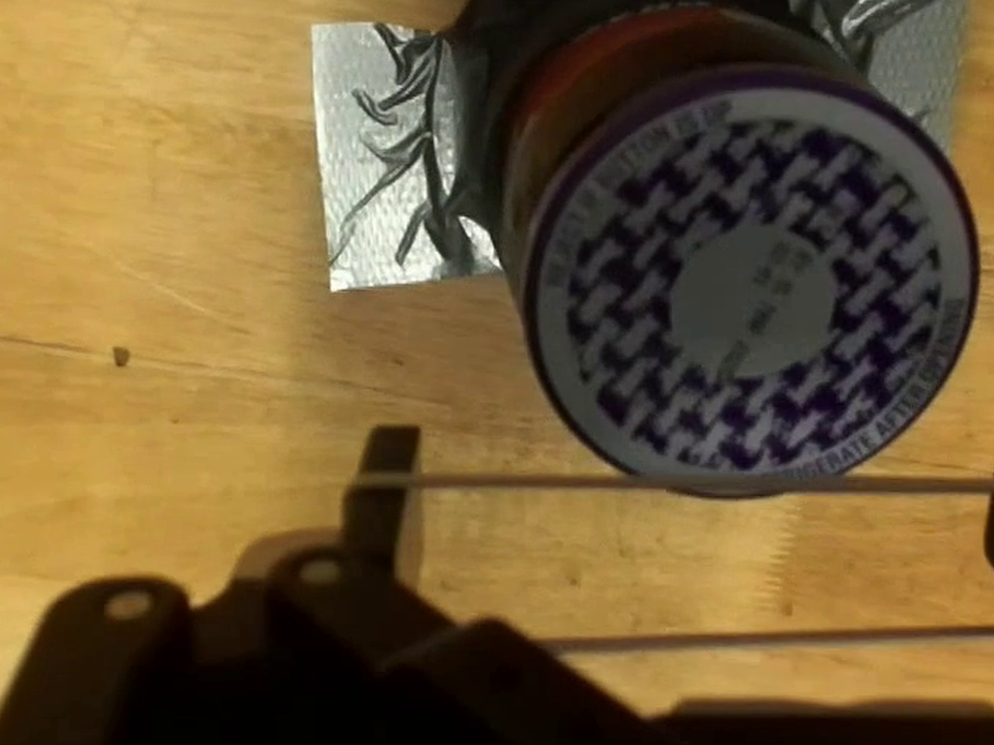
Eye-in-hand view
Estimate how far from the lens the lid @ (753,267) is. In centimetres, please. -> Depth: 15.6 cm.
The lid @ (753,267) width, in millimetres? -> It measures about 65 mm.
